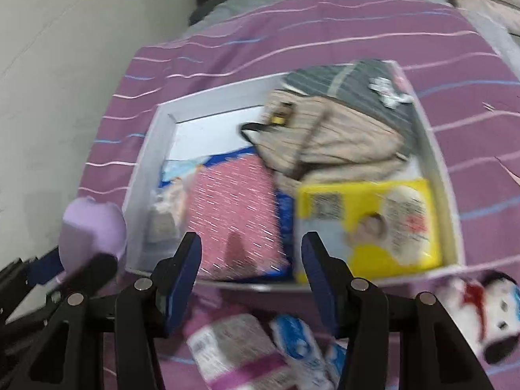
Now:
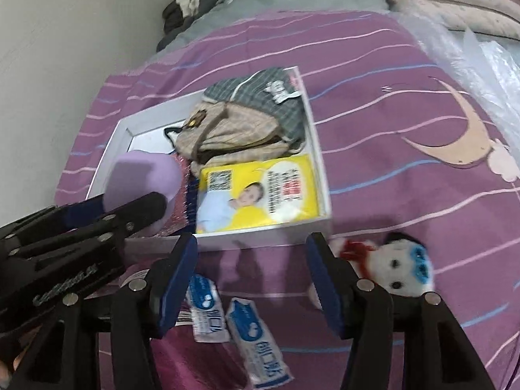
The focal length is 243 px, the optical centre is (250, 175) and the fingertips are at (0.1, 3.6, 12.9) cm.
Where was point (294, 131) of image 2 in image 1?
[408, 147]
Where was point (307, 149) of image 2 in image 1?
[424, 172]
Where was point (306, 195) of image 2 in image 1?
[431, 234]
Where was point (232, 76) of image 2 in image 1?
[310, 60]
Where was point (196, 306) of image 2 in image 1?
[291, 356]
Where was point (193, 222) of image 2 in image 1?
[289, 260]
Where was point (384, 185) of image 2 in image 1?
[496, 222]
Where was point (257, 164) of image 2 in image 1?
[371, 187]
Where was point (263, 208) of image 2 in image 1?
[386, 249]
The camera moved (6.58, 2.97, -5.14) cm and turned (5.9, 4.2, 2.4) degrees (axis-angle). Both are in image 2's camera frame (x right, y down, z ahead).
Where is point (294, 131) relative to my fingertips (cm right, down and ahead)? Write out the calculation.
Match in image 1: (408, 147)
Lens distortion: too large to triangulate
Depth by eye ≈ 21.0 cm
Right of the camera = (x - centre x) × depth / focal length = (294 - 250) × 21.0 / 243 = 3.8 cm
Down from the camera = (y - centre y) × depth / focal length = (131 - 175) × 21.0 / 243 = -3.8 cm
Offset = (right, down, depth) - fingertips = (3.8, -3.8, 21.0) - (0.1, 3.6, 12.9) = (3.7, -7.4, 8.1) cm
Between the fingers? no
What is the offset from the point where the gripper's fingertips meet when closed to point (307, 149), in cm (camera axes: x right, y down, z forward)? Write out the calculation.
Match in image 1: (424, 172)
Lens distortion: too large to triangulate
Depth by eye ≈ 22.2 cm
Right of the camera ≈ 5.4 cm
Down from the camera ≈ -2.4 cm
Offset = (right, down, depth) - fingertips = (5.4, -2.4, 22.2) - (0.1, 3.6, 12.9) = (5.3, -6.0, 9.3) cm
Between the fingers? no
